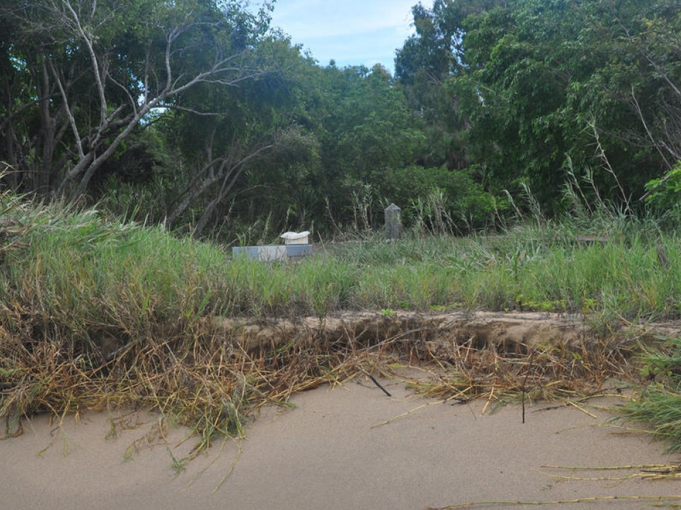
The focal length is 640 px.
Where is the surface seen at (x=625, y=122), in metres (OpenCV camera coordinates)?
(5.39, -2.52, 12.26)

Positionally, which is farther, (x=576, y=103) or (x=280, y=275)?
(x=576, y=103)

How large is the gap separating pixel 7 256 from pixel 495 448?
345 cm

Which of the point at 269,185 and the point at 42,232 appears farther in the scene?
the point at 269,185

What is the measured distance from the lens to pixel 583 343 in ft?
11.4

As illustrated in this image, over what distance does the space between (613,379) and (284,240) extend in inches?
280

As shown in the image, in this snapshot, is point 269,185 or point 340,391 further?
point 269,185

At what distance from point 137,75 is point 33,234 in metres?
11.9

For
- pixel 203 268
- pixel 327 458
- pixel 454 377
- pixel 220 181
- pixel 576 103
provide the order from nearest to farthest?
pixel 327 458 → pixel 454 377 → pixel 203 268 → pixel 576 103 → pixel 220 181

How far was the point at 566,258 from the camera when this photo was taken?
4.94 meters

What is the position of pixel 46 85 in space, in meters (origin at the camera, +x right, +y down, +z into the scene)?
(-6.60, -3.82, 14.34)

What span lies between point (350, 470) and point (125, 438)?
125 cm

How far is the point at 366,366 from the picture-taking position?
386cm

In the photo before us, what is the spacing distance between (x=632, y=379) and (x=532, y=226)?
434 cm

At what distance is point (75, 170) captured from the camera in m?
13.6

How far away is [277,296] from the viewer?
4.38m

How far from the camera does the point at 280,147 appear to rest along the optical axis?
1690 cm

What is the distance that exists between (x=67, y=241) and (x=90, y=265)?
601 millimetres

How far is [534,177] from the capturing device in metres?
15.6

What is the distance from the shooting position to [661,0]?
12.2 m

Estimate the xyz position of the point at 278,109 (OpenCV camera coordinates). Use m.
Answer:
(-1.60, -3.76, 16.52)

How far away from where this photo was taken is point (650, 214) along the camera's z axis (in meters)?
6.96

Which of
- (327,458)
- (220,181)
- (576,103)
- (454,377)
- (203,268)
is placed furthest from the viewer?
(220,181)
